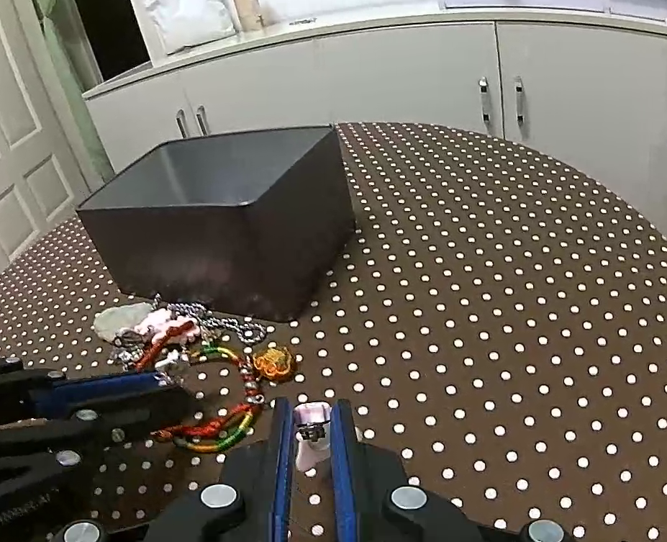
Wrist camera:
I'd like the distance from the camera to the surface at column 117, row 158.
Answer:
Maybe 1228 mm.
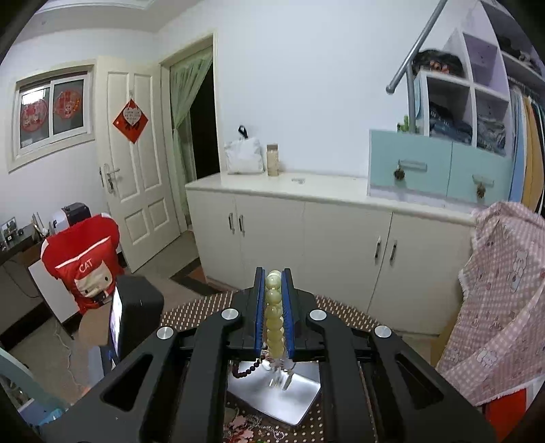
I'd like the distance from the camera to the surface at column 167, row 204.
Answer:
Maybe 2014 mm.
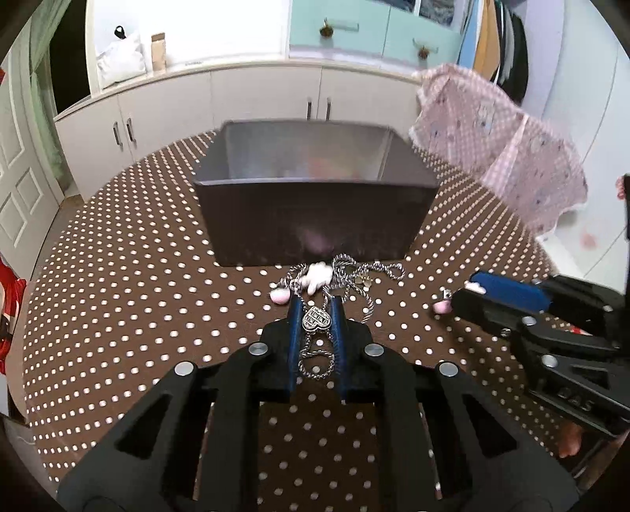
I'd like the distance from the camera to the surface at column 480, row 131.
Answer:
Maybe 586 mm.
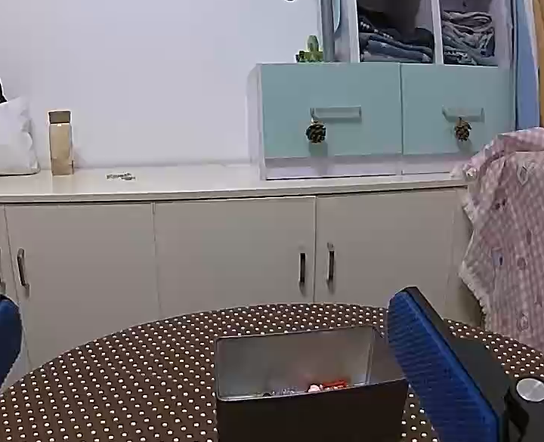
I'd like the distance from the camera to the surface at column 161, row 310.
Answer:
Maybe 1080 mm.
